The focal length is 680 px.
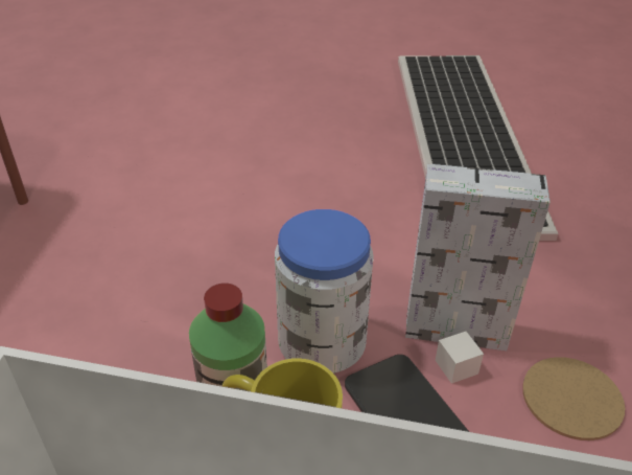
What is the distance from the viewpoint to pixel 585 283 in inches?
28.56

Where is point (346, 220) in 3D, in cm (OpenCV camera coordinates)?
(2.6, -1.5, 58.7)

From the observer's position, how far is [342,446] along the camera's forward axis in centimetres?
41.7

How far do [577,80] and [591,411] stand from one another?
2.054ft

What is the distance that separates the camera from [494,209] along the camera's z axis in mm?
550

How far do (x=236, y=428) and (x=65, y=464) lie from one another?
0.168 meters

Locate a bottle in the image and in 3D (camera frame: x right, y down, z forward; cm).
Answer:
(227, 337), at (-6.9, 7.8, 52.9)

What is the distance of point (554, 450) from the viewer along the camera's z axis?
38.4 centimetres

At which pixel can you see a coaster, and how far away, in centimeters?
(574, 399), 61.0 centimeters

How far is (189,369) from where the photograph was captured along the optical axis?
0.633 m

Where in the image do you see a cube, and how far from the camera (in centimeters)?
(459, 357), 61.2 centimeters

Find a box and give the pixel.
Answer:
(474, 252)

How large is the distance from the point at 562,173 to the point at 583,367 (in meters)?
0.319

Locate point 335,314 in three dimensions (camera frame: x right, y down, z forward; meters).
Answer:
(0.016, 0.064, 0.574)

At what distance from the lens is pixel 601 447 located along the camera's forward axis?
579 mm

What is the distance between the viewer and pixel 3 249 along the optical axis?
0.756m

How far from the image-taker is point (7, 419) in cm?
44.4
